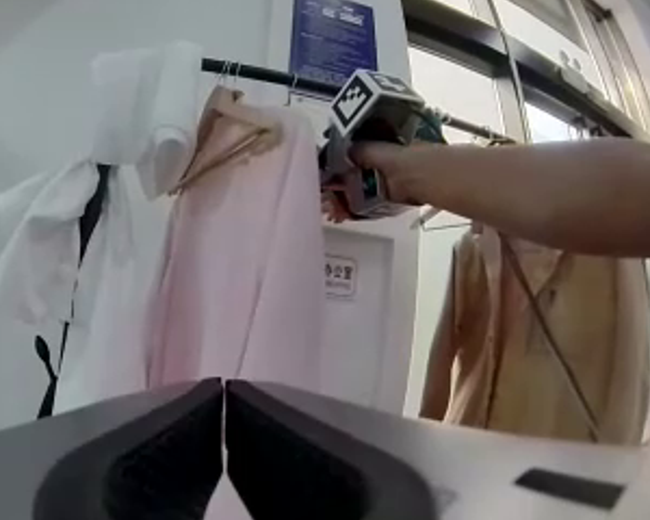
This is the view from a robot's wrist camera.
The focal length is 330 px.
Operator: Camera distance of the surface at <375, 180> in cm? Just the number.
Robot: 37.8
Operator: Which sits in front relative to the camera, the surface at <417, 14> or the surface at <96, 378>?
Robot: surface at <96, 378>
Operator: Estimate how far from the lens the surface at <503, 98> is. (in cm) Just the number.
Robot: 188.5
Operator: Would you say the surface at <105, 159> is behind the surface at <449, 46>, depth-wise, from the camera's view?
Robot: no
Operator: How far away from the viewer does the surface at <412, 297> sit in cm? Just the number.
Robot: 99.7
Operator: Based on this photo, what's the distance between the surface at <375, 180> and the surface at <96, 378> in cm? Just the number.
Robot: 43.3
